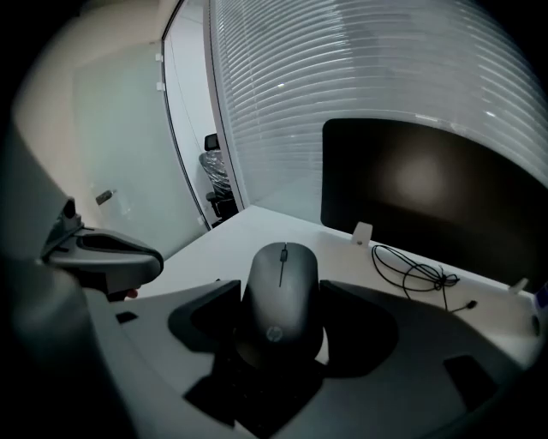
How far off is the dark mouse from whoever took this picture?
That's 9.4 cm.

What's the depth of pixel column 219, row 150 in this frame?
That's 121.9 cm.

